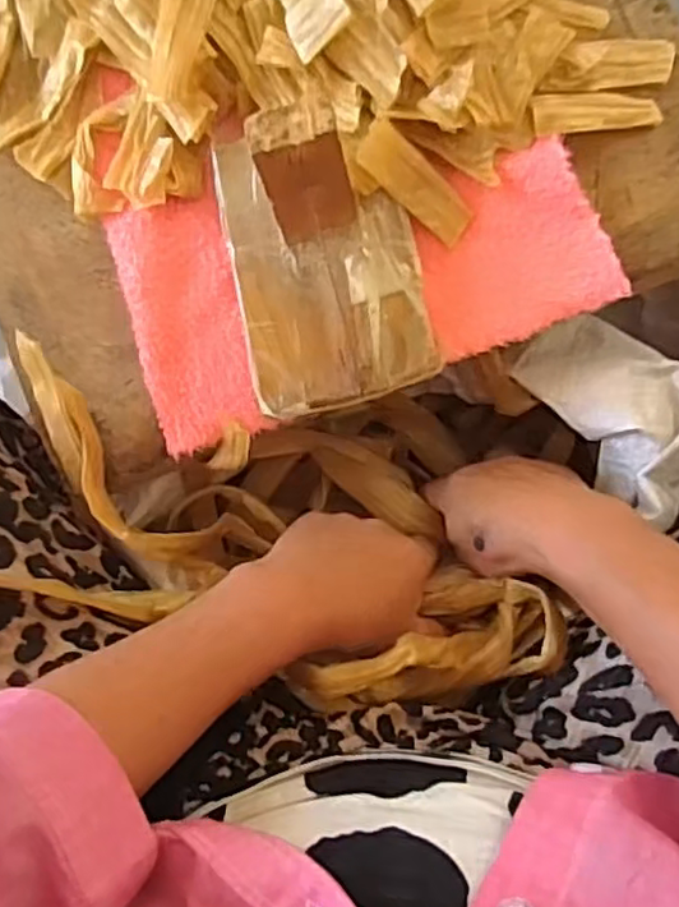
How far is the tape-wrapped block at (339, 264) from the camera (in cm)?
37.6
